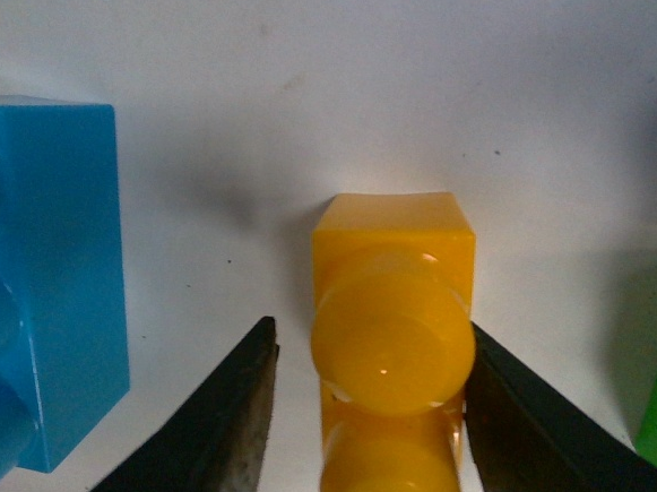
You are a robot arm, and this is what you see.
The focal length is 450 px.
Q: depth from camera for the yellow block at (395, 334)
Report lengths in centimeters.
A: 7.0 cm
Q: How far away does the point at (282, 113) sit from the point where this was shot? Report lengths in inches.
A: 4.7 in
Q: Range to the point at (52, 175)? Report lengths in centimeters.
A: 10.8 cm
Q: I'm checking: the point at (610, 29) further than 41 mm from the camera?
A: yep
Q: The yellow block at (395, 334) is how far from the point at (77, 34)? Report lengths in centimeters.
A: 11.9 cm
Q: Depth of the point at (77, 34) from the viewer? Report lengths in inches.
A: 4.8 in
